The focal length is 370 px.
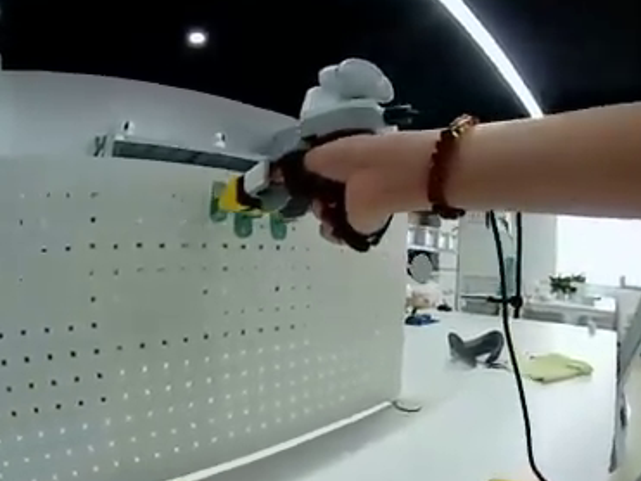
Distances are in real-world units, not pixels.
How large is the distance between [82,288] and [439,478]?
0.47 metres

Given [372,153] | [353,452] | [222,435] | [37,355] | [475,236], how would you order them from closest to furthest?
[372,153], [37,355], [222,435], [353,452], [475,236]

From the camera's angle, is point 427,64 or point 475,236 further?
point 475,236

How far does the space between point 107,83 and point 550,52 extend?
12.133 feet

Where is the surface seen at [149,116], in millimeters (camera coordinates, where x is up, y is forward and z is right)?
(1072, 2655, -1376)

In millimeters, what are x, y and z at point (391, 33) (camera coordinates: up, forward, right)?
(1824, 2770, 572)

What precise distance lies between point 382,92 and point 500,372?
82.2 cm

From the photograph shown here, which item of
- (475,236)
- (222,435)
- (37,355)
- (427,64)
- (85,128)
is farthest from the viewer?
(475,236)

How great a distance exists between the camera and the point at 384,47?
2.99 m

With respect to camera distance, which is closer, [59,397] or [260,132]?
[59,397]

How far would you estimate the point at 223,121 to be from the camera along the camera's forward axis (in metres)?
3.15

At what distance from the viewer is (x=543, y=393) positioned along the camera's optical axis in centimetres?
64.4

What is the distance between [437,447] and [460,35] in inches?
127.19

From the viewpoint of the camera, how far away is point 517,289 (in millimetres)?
2039

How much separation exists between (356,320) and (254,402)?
8.42 inches

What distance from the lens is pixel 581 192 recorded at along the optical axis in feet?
0.49

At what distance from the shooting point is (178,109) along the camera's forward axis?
284.5cm

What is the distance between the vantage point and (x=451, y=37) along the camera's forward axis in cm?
271.2

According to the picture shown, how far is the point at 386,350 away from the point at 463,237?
4863 mm

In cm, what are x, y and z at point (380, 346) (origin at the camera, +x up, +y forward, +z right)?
(-18.4, 61.2, 10.6)

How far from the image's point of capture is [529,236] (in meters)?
5.10

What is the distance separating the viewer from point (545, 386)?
687 millimetres

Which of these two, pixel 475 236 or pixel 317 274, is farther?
pixel 475 236
